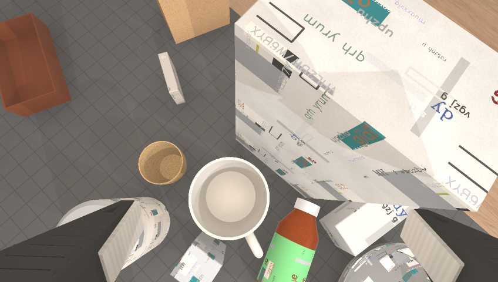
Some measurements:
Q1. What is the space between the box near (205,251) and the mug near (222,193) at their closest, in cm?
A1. Approximately 1.2 cm

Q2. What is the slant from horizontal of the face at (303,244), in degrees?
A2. Approximately 8°

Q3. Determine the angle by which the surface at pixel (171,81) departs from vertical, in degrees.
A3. Approximately 90°

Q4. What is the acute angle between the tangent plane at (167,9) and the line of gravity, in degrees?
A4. Approximately 0°

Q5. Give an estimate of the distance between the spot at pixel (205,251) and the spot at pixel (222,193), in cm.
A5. Approximately 9.5 cm

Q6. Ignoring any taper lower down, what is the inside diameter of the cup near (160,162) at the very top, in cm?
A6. Approximately 4.8 cm

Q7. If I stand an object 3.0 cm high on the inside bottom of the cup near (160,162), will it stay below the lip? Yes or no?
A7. Yes

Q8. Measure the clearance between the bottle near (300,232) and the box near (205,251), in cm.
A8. Approximately 4.8 cm

